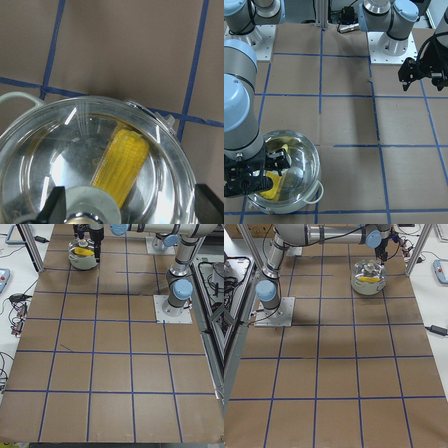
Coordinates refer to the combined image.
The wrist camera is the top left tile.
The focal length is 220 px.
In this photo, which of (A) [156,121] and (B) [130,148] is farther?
(B) [130,148]

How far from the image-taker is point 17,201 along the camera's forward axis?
286mm

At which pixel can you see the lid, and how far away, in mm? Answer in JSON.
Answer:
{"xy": [46, 158], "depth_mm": 323}

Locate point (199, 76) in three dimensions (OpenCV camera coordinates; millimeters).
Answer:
(153, -62, 377)

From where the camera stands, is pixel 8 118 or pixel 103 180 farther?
pixel 8 118

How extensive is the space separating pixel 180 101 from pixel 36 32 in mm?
273

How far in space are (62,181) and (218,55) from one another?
336 millimetres

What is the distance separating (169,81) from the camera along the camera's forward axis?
0.375 m

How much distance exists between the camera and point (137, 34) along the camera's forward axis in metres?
0.372

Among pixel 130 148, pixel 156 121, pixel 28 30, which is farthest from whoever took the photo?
pixel 28 30

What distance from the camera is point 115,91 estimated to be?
373mm

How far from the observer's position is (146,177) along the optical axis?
0.324 metres

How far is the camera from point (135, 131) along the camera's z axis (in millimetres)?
283

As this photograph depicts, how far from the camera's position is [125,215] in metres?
0.323

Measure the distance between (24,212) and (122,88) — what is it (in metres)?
0.238

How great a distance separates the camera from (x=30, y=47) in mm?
367

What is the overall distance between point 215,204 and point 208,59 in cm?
31.6

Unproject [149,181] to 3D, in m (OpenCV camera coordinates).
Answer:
(0.057, 0.104, 0.322)
